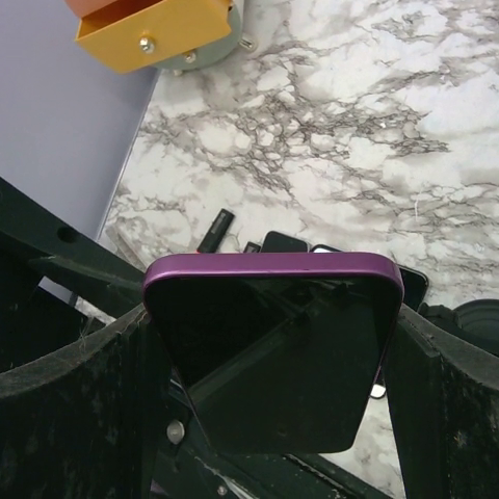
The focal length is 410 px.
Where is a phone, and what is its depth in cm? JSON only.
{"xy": [264, 332], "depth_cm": 12.1}
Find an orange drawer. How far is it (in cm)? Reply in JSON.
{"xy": [177, 26], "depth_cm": 52.6}
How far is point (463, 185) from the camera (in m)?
0.45
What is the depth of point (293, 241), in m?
0.53
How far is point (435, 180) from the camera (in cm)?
46.4
